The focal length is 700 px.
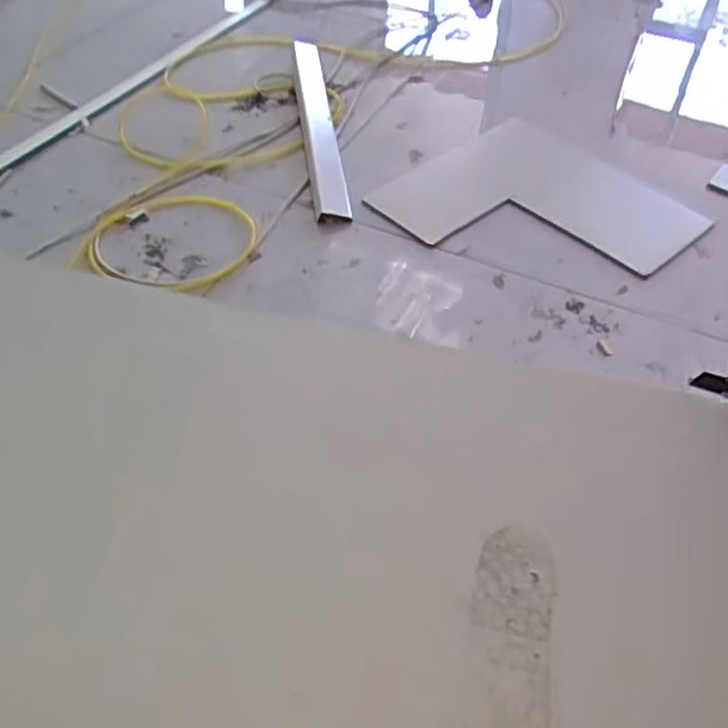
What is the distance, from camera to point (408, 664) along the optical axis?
0.554m

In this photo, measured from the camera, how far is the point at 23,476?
3.417 feet

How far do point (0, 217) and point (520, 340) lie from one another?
96.2cm

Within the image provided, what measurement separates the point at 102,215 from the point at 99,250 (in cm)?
8.1

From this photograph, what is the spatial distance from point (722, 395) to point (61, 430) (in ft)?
2.814

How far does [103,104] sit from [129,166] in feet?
0.835

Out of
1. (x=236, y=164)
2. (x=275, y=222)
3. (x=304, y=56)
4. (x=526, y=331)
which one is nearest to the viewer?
(x=526, y=331)

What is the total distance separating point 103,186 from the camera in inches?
55.78

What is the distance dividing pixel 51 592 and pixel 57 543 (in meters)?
0.071

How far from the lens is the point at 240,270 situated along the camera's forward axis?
4.009 ft

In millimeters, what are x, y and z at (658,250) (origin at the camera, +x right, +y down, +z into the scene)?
(632, -245, 1505)

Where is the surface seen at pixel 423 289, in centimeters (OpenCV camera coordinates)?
(9.8, -12.3, 115.8)

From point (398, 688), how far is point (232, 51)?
1641 mm

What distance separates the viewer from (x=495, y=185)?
55.45 inches

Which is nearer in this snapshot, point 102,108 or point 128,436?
point 128,436

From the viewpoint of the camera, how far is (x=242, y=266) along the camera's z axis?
1226 millimetres

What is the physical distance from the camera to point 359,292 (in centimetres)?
118.7

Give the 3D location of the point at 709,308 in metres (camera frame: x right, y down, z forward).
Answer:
(0.582, -0.094, 1.182)

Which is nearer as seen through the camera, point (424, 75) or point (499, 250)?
point (499, 250)

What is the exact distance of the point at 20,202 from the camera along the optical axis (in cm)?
132.2

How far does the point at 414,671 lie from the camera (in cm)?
55.0

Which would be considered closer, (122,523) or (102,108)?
(122,523)

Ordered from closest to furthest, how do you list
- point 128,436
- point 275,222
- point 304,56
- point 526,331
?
point 128,436, point 526,331, point 275,222, point 304,56
